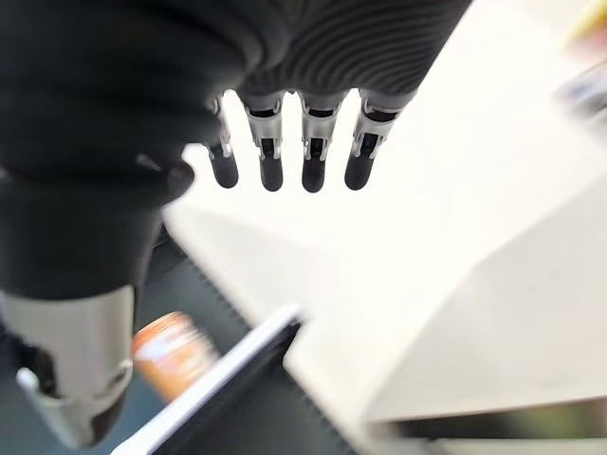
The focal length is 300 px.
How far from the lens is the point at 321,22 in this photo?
64mm

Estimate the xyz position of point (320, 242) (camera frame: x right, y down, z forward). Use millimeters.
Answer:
(84, 2, 800)

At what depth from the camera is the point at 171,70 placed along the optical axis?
0.048m

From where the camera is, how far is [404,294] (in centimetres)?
77.6

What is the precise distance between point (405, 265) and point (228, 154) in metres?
0.748

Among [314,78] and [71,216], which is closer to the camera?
[71,216]

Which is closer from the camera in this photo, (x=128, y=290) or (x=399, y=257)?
(x=128, y=290)

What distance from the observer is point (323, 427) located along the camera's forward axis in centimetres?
57.8

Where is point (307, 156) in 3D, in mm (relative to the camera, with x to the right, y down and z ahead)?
(11, -48, 167)

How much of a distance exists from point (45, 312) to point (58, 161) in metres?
0.027

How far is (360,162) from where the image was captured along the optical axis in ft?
0.514

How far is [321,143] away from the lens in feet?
0.515

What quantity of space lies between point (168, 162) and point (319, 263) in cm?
72.7

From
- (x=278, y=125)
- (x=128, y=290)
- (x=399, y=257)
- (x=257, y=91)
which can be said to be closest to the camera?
(x=128, y=290)

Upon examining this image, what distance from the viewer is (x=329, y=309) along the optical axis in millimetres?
722

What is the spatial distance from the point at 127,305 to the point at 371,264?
781 mm

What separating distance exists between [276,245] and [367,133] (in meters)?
0.640

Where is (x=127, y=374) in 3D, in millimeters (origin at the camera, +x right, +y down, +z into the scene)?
(-38, 32, 71)

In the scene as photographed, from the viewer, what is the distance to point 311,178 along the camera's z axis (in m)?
0.178

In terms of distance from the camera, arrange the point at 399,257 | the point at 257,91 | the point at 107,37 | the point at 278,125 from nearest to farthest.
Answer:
the point at 107,37, the point at 257,91, the point at 278,125, the point at 399,257

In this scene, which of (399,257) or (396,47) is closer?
(396,47)

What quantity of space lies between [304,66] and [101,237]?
2.47 inches

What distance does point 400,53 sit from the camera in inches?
2.93
